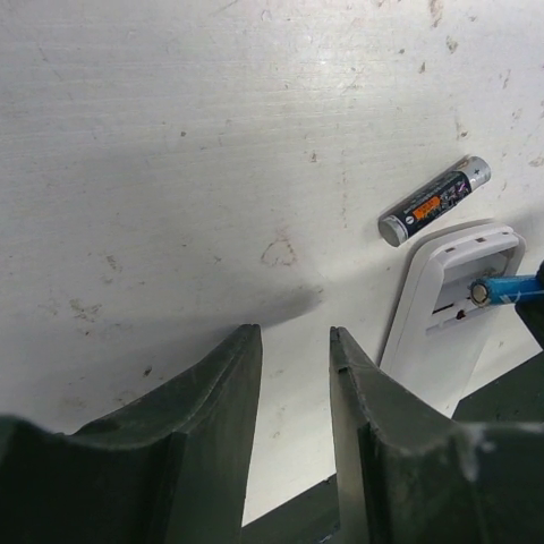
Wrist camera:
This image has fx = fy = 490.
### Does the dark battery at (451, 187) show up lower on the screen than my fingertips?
no

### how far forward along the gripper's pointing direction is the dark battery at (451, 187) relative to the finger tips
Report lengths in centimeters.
4 centimeters

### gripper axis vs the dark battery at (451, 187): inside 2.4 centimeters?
no

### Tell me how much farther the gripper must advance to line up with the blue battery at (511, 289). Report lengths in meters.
0.03 meters

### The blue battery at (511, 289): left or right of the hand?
right

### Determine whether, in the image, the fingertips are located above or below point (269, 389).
above

